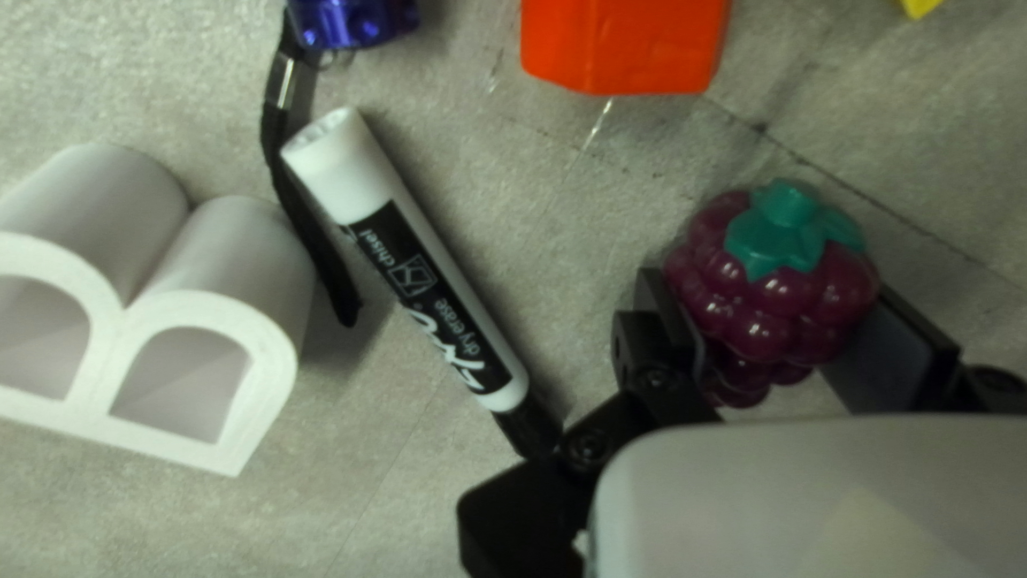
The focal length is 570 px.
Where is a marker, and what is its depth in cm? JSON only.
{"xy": [333, 155], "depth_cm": 11.7}
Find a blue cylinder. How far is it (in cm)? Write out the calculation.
Position in the image: (340, 24)
Opposite edges: (293, 25), (418, 25)
Span in pixels = 418 − 293 = 125 px
Physical span ≈ 2.1 cm
Distance = focal length × physical span / span in pixels = 570 × 2.1 / 125 = 9.6 cm
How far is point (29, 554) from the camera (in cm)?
19.7
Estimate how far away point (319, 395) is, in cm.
17.5
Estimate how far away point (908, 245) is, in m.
0.177
